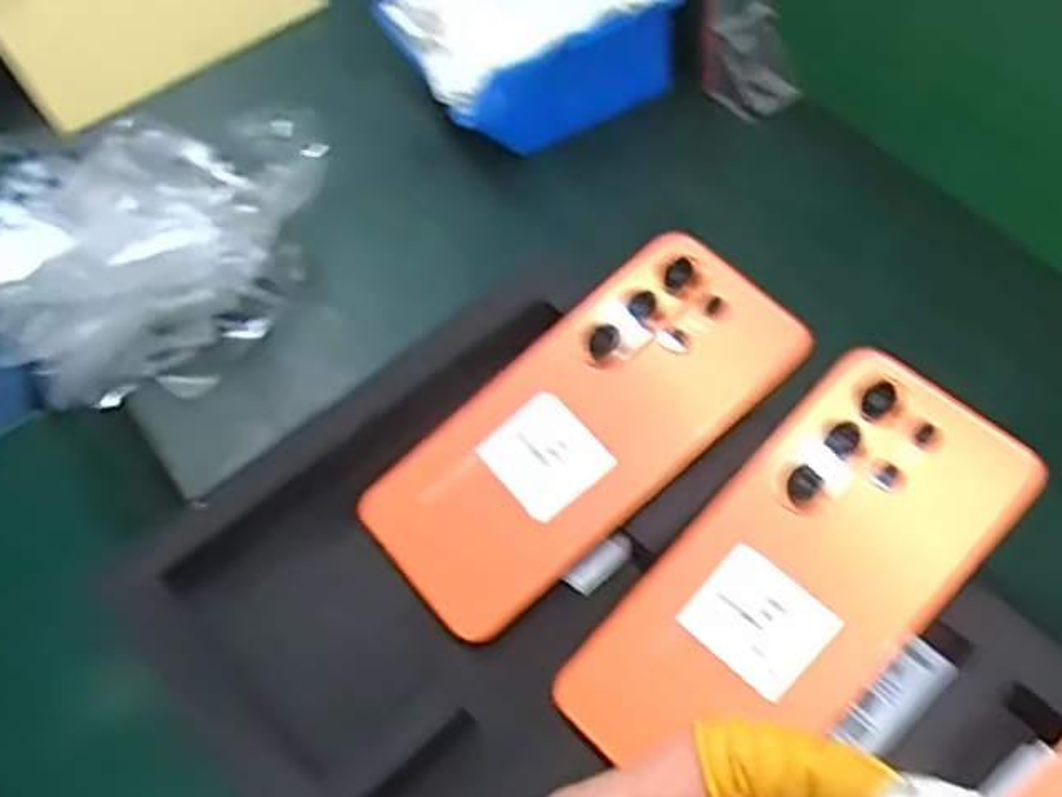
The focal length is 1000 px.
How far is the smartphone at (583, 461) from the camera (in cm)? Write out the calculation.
Edge pixels: (407, 582), (750, 280)
True size across the line of sight: about 17.3 cm
Apparent size = sqrt((750 - 407)^2 + (582 - 280)^2) = 457 px
Distance from the camera = focal length * true size / apparent size = 1000 * 17.3 / 457 = 37.9 cm
